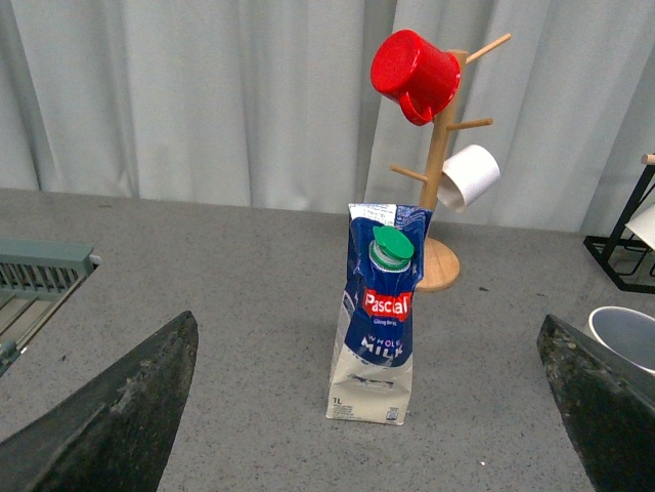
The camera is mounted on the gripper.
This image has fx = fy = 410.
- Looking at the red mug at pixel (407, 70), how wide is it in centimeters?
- 9.0 centimeters
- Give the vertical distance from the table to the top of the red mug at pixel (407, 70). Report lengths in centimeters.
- 30.2 centimeters
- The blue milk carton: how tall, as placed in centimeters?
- 20.0 centimeters
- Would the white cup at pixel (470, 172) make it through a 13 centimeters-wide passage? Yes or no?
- yes
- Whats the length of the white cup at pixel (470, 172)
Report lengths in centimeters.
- 9.0 centimeters
